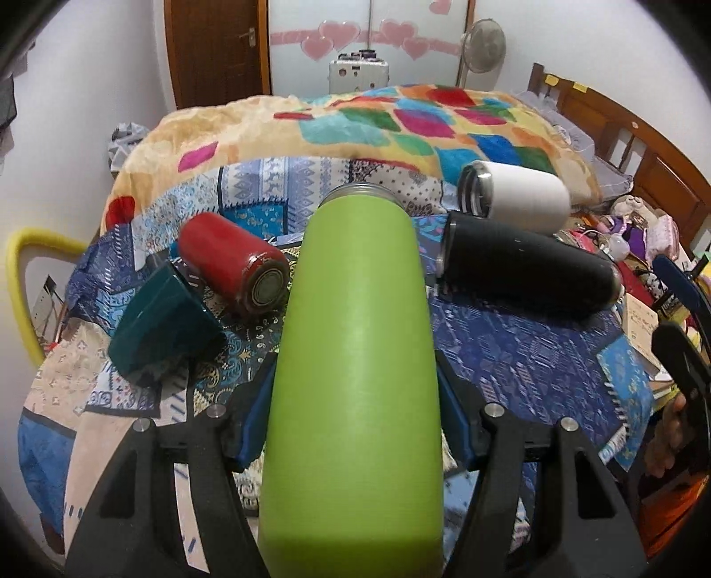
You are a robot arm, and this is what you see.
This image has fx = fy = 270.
- farther of the point at column 400, row 150 and the point at column 336, row 62: The point at column 336, row 62
- the point at column 418, row 179 camera range: 19 inches
- point-to-point distance the point at column 336, row 62–the point at column 418, row 179: 53 inches
- farther from lens, the point at column 157, row 157 or the point at column 350, row 376: The point at column 157, row 157
